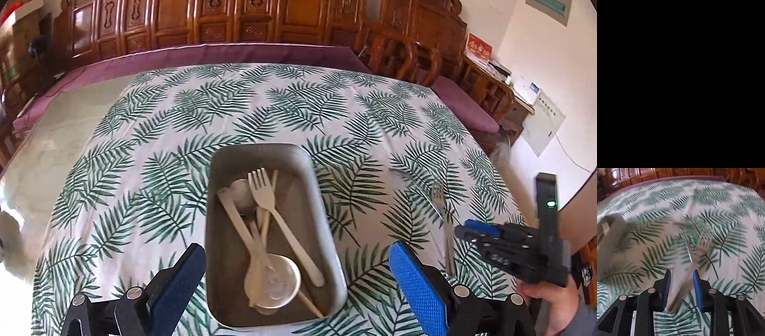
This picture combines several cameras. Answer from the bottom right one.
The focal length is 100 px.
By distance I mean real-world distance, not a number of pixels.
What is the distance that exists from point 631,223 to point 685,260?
224 millimetres

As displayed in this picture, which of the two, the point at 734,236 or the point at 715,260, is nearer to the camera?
the point at 715,260

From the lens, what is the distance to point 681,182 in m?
0.425

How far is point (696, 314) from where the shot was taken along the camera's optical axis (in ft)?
0.418

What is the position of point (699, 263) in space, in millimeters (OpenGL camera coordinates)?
(34, -21, -174)

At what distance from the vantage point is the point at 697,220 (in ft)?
0.774

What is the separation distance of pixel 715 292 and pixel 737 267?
11.3 cm

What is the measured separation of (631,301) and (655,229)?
19.9 cm

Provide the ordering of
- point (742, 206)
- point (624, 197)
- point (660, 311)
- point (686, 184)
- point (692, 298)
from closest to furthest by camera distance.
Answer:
point (660, 311)
point (692, 298)
point (742, 206)
point (686, 184)
point (624, 197)

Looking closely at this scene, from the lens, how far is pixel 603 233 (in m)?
0.263

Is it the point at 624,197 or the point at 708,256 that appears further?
the point at 624,197

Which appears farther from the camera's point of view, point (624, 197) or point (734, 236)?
point (624, 197)

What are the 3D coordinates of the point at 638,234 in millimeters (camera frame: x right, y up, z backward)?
(-115, 48, -238)

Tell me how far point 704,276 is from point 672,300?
6.8cm

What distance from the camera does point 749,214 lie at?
233mm

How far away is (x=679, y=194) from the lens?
335 millimetres

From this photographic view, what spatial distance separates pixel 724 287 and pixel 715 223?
0.514 feet

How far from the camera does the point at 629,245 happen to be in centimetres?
22.2

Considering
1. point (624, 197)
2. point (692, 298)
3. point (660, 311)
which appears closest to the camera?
point (660, 311)

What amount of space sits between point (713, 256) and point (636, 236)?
0.198 m

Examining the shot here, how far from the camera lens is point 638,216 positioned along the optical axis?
0.941 ft

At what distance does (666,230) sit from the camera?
0.754 feet

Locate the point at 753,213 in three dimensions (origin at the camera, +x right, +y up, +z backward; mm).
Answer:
(247, 127, -234)
